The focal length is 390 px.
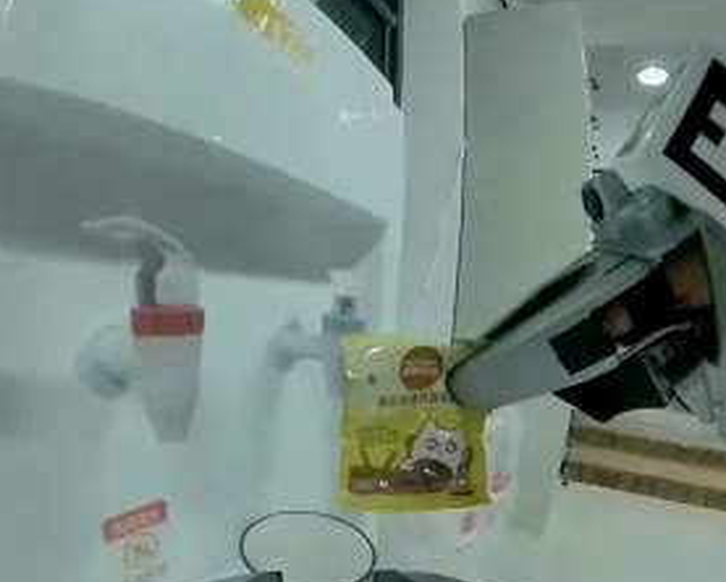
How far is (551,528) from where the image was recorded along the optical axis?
1250 millimetres

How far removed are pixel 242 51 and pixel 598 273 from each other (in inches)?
7.35

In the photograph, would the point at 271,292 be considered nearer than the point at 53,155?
No

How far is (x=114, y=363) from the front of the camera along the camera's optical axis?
0.473 feet

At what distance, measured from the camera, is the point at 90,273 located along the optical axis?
0.141 m

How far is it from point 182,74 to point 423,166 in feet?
4.866

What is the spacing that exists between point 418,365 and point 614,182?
0.138 meters

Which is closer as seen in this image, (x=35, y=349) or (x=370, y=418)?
(x=35, y=349)

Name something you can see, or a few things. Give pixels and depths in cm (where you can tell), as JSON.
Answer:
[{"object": "clear cup", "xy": [307, 554]}, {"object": "yellow sachet", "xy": [410, 431], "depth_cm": 19.7}, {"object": "white water dispenser", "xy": [19, 58]}]

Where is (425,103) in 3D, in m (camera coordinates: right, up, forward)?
(0.250, 0.745, 1.555)

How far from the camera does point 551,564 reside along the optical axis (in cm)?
102.3

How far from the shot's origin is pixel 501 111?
4.649 ft

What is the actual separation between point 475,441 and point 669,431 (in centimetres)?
235.7

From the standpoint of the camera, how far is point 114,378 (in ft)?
0.475

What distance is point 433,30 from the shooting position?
156.4 centimetres

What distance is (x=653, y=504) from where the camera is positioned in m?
1.442

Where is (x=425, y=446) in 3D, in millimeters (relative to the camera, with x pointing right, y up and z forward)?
(35, -81, 197)
